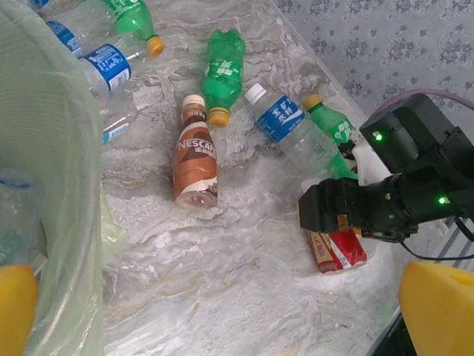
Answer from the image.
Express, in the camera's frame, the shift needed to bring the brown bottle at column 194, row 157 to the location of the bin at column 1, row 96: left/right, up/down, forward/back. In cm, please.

Left by 12.2 cm / up by 4.6 cm / back by 20.8 cm.

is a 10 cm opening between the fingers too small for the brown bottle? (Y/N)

N.

